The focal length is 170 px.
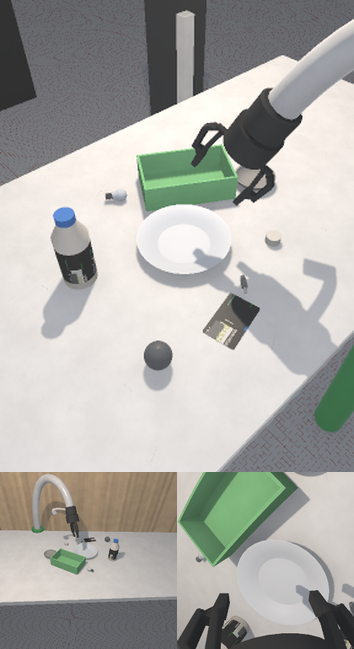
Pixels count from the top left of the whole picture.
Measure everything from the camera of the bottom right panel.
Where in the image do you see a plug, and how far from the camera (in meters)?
(353,609), 0.248 meters

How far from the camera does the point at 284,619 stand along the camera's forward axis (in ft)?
1.015

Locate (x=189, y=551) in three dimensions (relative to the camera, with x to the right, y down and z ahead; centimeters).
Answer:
(-17.7, -2.2, 37.8)

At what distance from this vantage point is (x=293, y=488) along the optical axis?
0.206 metres

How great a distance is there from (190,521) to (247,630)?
0.273m

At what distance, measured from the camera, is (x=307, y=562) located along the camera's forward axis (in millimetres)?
249

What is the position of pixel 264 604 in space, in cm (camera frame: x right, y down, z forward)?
(-0.1, 8.3, 32.3)

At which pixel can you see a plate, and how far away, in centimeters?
(281, 581), 29.4 centimeters

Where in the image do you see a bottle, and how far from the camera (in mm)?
(232, 632), 348 mm

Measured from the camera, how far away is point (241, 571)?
306 millimetres

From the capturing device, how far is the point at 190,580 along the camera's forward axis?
0.424 meters

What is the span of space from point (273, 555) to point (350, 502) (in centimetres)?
14.2

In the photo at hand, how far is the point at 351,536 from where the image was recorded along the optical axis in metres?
0.219

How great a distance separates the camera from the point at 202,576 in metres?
0.393

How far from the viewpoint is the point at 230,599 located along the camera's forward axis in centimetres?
37.8

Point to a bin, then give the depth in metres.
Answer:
(232, 500), 0.273 metres

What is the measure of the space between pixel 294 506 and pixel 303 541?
0.054 m
